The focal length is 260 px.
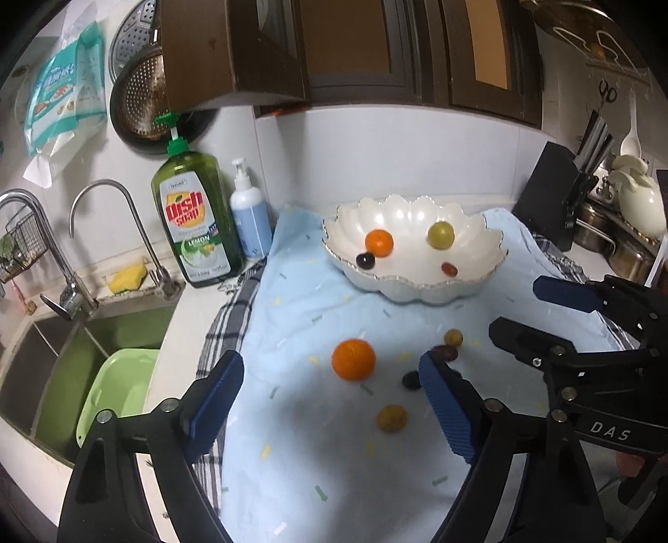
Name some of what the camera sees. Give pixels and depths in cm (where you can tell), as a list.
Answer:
- black knife block (551, 201)
- green tub (117, 397)
- green dish soap bottle (196, 222): 33.8 cm
- yellow-orange fruit (391, 419): 19.8 cm
- blue pump bottle (251, 213): 39.0 cm
- white scalloped bowl (476, 267): 34.6 cm

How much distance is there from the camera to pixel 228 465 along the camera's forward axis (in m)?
0.18

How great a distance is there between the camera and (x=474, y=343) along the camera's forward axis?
0.27 meters

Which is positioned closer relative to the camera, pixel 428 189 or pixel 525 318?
pixel 525 318

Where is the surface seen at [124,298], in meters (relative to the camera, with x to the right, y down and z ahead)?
(-0.450, 0.032, 0.426)

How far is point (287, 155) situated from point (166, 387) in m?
0.41

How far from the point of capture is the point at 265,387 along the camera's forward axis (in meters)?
0.25

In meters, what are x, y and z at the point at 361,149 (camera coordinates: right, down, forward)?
(0.055, -0.245, 0.423)

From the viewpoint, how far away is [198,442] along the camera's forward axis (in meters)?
0.06

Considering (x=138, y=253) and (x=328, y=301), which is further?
(x=138, y=253)

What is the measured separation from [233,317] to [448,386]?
1.004 feet

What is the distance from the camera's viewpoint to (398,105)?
405 mm

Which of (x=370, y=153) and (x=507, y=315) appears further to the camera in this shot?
(x=370, y=153)

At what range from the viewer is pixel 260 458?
18.6 cm

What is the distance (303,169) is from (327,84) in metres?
0.24

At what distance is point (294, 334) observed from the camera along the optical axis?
0.999 ft

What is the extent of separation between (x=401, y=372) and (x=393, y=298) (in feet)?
0.31

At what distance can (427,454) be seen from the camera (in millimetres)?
178
